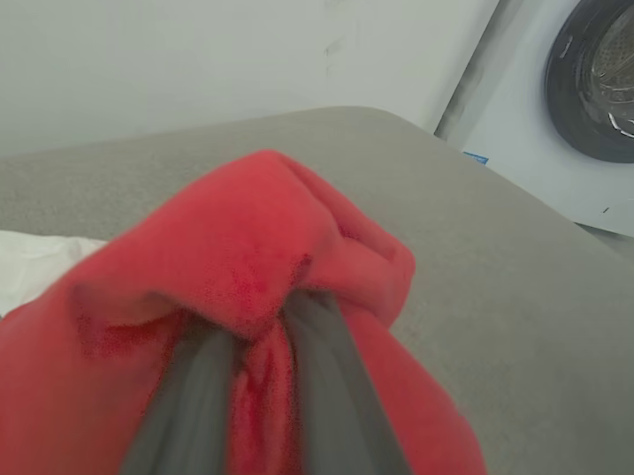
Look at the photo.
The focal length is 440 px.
Please report the distance between the lens and the white sleeve seen at (x=4, y=265). Measure in cm. Leave out the unit.
22.2
how far the white sleeve seen at (x=4, y=265) from the spot at (x=182, y=166)
Measure in cm. Leave out the unit.
17.5
Could you tell me how far apart the spot at (x=22, y=15) and the spot at (x=595, y=365) really are, in cm? Leave out the unit.
60.5
Which has the larger depth value, the spot at (x=182, y=166) or the spot at (x=291, y=86)?
spot at (x=291, y=86)
Could you estimate how far the spot at (x=594, y=463) is from the camera, in cm? Leave out the unit.
28.0
For the spot at (x=595, y=365) and the spot at (x=315, y=48), whose distance to the camera is larger?
spot at (x=315, y=48)
Looking from the camera, how much further away is the spot at (x=22, y=15) than the spot at (x=507, y=390), in cm? Leave out the unit.
10.8
